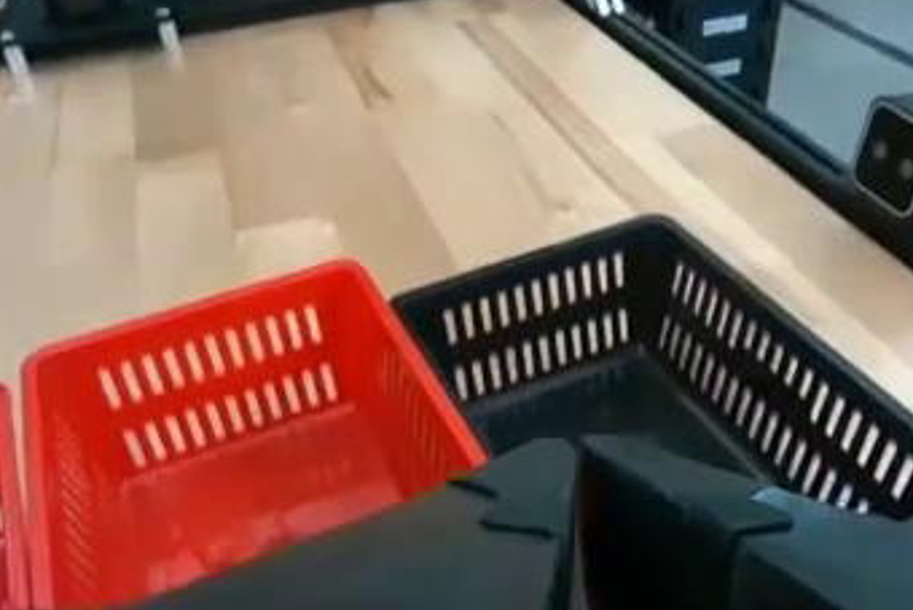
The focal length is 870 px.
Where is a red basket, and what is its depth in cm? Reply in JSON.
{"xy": [240, 417], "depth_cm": 32.4}
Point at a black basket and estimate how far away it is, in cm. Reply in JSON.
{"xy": [605, 334], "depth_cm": 35.0}
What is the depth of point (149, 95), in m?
0.61
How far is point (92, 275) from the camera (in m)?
0.43
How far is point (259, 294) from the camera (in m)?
0.30
